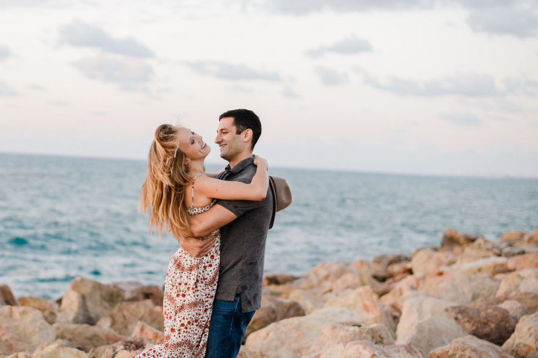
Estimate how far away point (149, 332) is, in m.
5.91
